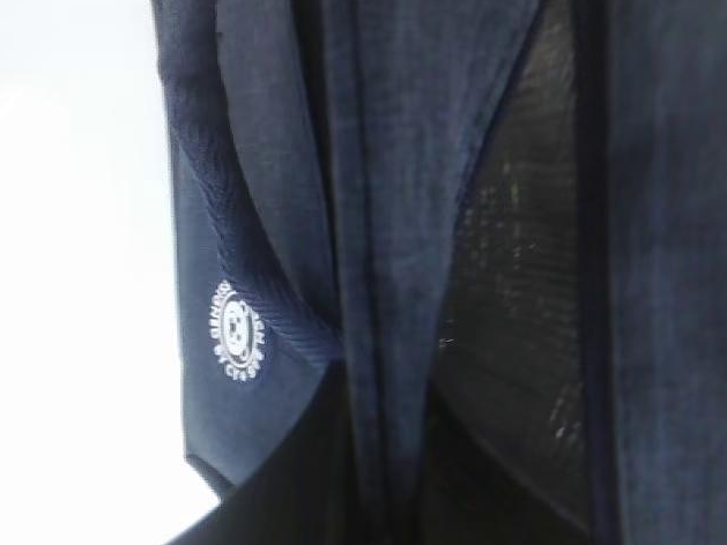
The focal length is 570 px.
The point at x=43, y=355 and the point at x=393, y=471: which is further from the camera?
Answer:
That would be the point at x=43, y=355.
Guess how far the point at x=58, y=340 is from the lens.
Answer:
Close to 32.4 centimeters.
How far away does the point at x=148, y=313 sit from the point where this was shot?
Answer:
It's about 32.7 centimeters away.
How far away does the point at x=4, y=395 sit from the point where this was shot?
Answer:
About 32.2 centimeters from the camera.
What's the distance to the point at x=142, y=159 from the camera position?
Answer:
The point at x=142, y=159 sits about 32.3 centimeters away.
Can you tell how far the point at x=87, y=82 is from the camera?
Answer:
That's 31.8 centimeters.
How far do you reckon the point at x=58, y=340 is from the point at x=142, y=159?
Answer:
The distance is about 11.2 centimeters.
